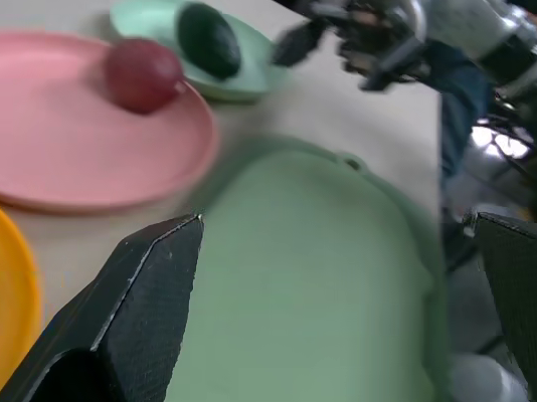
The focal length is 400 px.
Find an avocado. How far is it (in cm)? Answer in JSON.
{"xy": [207, 40], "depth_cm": 39.0}
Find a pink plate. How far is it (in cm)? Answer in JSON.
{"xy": [35, 106], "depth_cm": 27.6}
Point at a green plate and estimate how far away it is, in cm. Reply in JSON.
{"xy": [149, 15], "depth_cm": 42.9}
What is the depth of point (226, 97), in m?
0.380
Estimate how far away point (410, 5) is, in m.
0.303
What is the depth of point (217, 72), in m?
0.404
